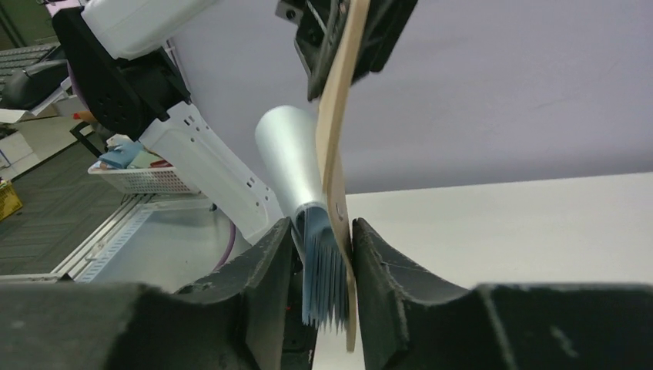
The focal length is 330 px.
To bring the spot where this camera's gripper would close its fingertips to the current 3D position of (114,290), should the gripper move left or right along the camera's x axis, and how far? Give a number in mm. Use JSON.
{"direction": "left", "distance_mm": 20}

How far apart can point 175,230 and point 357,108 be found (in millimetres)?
479

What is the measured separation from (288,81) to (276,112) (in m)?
0.51

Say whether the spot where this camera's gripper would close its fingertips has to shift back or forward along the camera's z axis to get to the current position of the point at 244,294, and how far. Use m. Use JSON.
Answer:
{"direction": "back", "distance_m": 0.082}

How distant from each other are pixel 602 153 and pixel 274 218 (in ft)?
2.19

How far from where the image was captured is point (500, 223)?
582 millimetres

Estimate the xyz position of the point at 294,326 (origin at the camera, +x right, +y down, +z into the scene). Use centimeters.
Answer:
(-4.4, 20.1, 47.7)

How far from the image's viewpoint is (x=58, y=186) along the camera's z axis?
122.98 inches

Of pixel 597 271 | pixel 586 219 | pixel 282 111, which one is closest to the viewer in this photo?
pixel 282 111

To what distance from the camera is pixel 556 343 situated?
3.0 centimetres

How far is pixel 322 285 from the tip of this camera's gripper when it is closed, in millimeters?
27

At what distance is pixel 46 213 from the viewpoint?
2702 millimetres

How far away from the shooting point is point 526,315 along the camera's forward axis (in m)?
0.03

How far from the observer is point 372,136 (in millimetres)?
709

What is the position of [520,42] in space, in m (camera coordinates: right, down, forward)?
(0.339, -0.250, 0.573)

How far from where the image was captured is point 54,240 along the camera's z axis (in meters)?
2.32

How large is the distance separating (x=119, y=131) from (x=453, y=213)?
54.9 centimetres

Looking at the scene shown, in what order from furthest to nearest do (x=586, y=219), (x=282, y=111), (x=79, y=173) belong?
(x=79, y=173) > (x=586, y=219) > (x=282, y=111)

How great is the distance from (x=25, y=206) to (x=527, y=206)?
377.0 centimetres

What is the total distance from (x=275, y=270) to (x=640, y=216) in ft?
2.29

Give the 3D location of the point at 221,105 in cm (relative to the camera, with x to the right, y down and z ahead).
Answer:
(-22.4, -17.3, 71.8)

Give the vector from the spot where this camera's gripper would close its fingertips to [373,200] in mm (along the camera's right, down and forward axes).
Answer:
(104, 13, 561)

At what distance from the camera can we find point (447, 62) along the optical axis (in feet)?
1.99

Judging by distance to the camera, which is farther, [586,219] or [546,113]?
[546,113]

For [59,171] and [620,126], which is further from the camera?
[59,171]

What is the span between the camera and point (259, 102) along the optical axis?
0.70 meters

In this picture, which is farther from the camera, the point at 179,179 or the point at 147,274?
the point at 179,179
